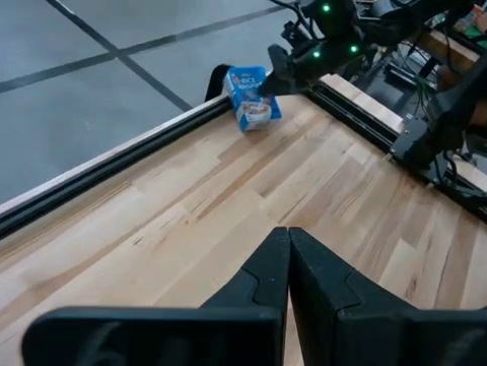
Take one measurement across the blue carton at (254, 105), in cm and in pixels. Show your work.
Real span ≈ 12.9 cm
Edges: (241, 67), (262, 128)
Span in pixels = sqrt((262 - 241)^2 + (128 - 67)^2) = 65 px
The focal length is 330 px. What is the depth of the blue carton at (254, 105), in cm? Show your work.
Depth = focal length * real span / span in pixels = 330 * 12.9 / 65 = 65.5 cm
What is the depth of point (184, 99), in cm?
204.4
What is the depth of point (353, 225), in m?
0.582
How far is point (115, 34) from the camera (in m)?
2.270
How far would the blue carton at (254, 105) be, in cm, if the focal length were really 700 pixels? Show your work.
Depth = focal length * real span / span in pixels = 700 * 12.9 / 65 = 138.9 cm
